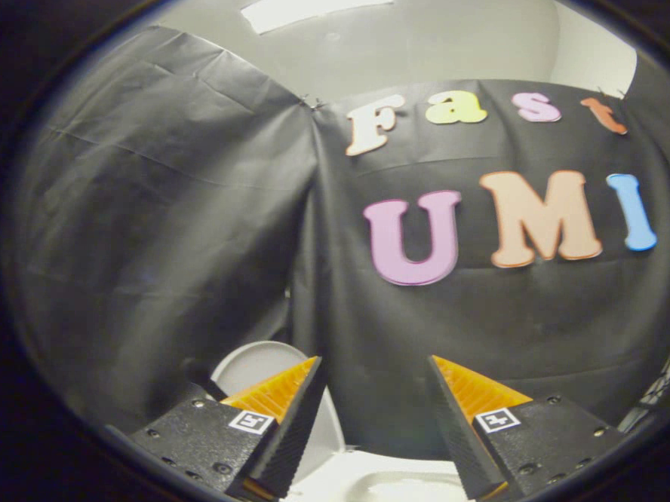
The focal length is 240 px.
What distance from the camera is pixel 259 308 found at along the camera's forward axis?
0.674m

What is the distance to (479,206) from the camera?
0.590 metres

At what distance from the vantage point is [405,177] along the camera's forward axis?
731mm

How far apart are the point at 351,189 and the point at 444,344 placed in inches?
25.72

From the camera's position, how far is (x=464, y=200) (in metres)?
0.617

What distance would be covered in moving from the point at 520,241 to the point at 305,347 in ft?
2.436

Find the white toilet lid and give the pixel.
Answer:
(254, 362)

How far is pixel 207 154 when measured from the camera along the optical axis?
25.94 inches

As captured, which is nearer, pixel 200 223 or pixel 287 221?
pixel 200 223

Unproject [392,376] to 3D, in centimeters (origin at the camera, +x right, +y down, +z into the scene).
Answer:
(15.5, 44.0, 63.1)

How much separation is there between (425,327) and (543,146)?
30.29 inches

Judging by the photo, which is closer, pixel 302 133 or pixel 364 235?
pixel 364 235

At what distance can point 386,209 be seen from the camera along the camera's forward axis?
74.9 centimetres

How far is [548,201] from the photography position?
47.3 centimetres

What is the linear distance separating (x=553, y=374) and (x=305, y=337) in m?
0.777

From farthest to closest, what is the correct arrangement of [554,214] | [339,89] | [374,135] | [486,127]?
[339,89] > [374,135] > [486,127] > [554,214]

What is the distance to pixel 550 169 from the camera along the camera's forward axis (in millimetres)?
473

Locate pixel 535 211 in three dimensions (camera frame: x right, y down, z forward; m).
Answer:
(0.546, -0.130, 0.495)
